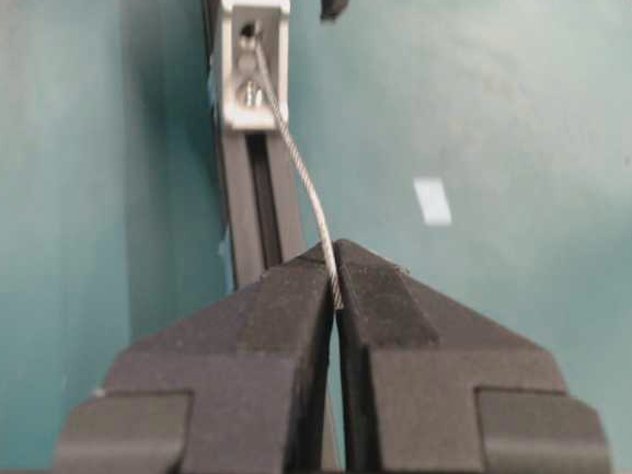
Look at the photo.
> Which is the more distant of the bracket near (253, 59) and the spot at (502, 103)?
It's the spot at (502, 103).
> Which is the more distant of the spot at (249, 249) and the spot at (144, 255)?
It's the spot at (144, 255).
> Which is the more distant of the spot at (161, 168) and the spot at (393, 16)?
It's the spot at (393, 16).
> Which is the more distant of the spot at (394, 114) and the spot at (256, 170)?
It's the spot at (394, 114).
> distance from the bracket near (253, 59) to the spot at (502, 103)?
The distance is about 11.6 cm.
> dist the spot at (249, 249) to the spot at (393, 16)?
14.9 cm or so.
